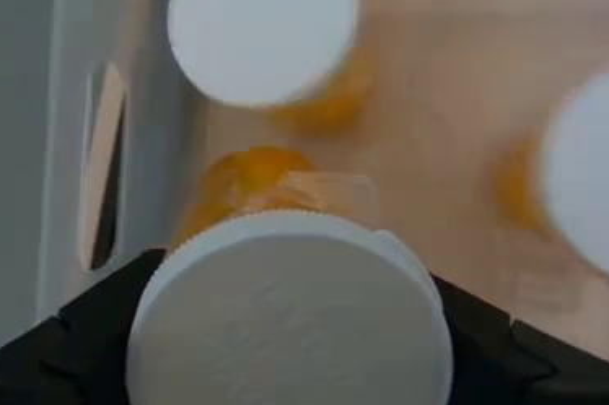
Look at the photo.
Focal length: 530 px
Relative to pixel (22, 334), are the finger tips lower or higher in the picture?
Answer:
Higher
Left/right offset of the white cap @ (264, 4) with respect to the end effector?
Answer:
0.2 cm to the left
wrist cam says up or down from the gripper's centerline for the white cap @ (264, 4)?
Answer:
Up
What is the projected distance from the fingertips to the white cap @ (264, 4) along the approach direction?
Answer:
2.4 cm
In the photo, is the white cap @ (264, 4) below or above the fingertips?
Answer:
Above
